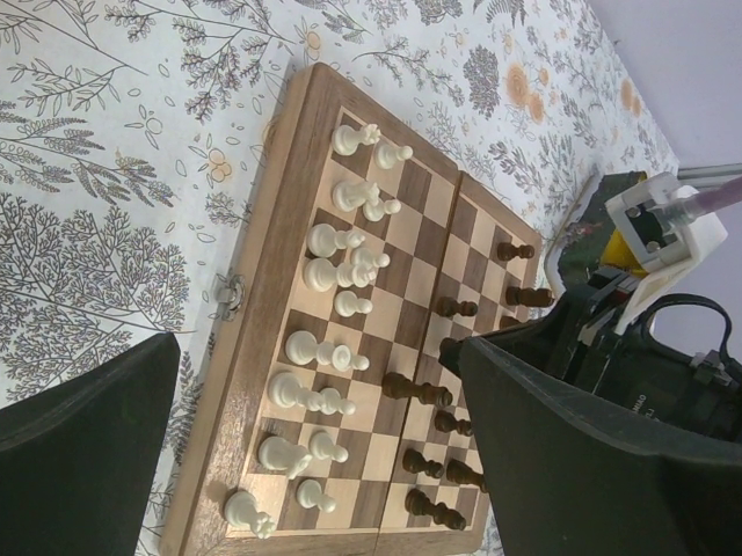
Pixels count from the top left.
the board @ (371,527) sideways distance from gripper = Right 0.031 m.
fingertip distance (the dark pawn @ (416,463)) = 0.235 m.
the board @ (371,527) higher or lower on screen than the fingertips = Lower.
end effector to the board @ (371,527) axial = 0.006 m.
